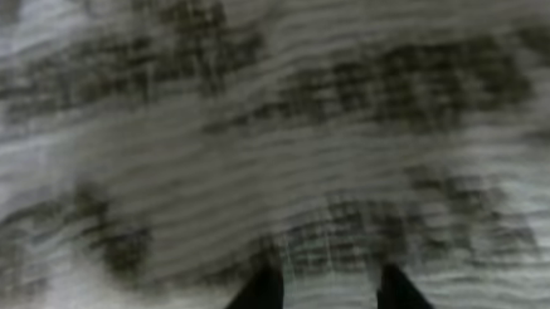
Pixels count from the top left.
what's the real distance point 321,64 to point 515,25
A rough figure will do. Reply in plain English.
The real-world distance between point 321,64 and point 515,25 is approximately 4 centimeters.

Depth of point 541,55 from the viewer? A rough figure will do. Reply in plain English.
The photo places point 541,55 at a depth of 8 centimeters.

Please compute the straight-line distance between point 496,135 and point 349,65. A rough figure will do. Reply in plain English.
The segment joining point 496,135 and point 349,65 has a length of 4 centimeters.

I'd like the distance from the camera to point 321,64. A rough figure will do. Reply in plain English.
Measured from the camera, point 321,64 is 9 centimeters away.

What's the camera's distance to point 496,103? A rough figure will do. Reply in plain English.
The camera is separated from point 496,103 by 9 centimeters.

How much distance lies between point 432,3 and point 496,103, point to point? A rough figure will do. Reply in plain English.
Straight-line distance, point 432,3 to point 496,103: 3 centimeters.

